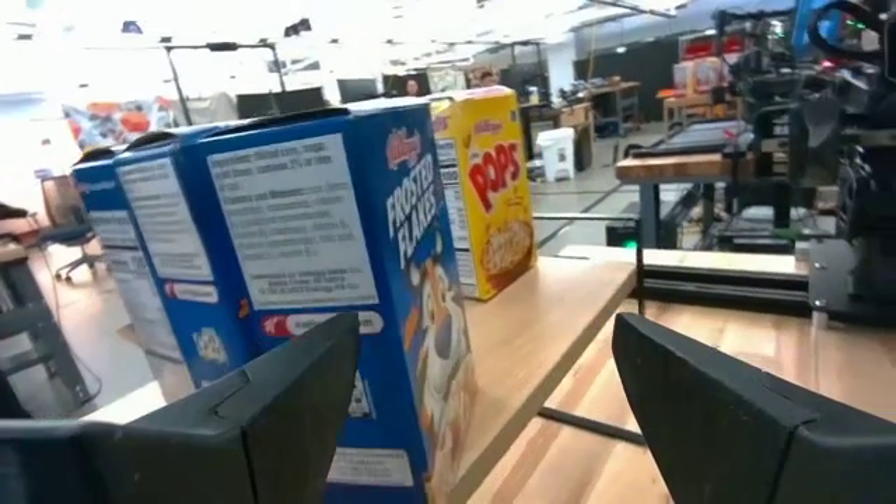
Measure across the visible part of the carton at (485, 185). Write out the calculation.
True span ≈ 12.3 cm
Edges: (471, 90), (501, 289)
Span in pixels = sqrt((501 - 471)^2 + (289 - 90)^2) = 201 px
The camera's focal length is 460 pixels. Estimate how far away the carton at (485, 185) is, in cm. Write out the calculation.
Depth = focal length * true span / span in pixels = 460 * 12.3 / 201 = 28.1 cm
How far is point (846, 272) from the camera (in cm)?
49.2
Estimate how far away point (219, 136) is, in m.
0.132
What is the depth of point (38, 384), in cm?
254.2
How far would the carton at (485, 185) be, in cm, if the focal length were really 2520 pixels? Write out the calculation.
Depth = focal length * true span / span in pixels = 2520 * 12.3 / 201 = 154.2 cm
